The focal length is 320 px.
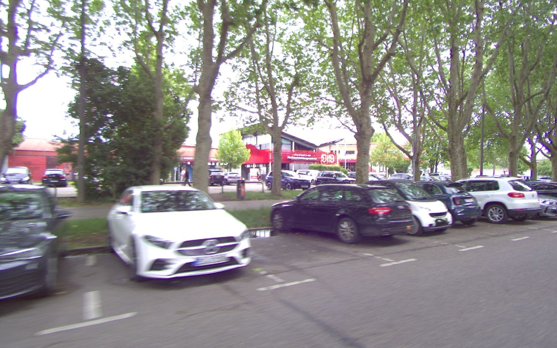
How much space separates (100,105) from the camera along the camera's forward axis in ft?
46.8

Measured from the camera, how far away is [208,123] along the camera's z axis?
1037cm

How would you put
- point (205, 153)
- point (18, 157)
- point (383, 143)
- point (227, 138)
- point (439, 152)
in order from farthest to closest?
point (439, 152)
point (383, 143)
point (227, 138)
point (18, 157)
point (205, 153)

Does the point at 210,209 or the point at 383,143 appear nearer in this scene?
the point at 210,209

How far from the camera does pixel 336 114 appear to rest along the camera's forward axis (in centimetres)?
2913

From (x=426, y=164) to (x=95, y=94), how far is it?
6943 centimetres

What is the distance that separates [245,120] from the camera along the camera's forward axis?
85.8 ft

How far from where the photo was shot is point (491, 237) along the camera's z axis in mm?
8438

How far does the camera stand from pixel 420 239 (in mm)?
8104

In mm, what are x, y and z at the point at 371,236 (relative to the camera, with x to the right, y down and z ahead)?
(2440, 1591, 8532)

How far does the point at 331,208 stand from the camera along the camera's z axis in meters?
8.24

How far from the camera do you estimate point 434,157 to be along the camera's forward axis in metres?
61.7

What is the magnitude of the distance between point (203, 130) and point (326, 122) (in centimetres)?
1919

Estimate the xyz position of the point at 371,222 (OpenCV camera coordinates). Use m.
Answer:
(2.13, 1.07, 7.43)

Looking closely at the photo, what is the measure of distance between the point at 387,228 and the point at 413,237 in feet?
4.50

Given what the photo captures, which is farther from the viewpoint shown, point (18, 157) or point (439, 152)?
point (439, 152)

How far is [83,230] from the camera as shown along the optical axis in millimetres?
8514

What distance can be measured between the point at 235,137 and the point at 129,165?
25567 mm

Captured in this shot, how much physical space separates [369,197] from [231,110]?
20.0 meters

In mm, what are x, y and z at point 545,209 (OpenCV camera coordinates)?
(10384, 1324, 12764)

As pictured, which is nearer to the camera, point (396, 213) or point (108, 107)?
point (396, 213)

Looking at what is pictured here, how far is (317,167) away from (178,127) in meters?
32.0

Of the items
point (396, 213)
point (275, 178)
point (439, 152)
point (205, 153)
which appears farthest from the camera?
point (439, 152)
